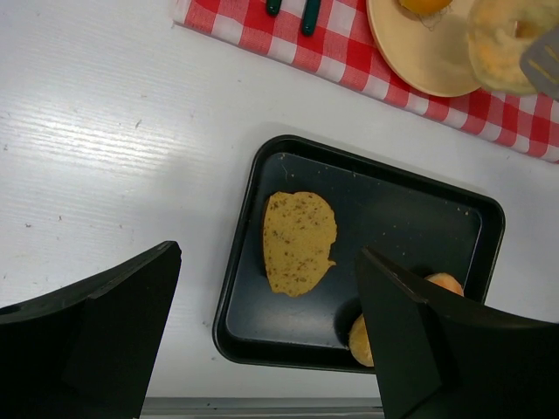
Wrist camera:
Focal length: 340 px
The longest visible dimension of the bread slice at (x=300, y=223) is 11 cm.
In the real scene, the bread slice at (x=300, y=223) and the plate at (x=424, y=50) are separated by 24 cm, point to point.
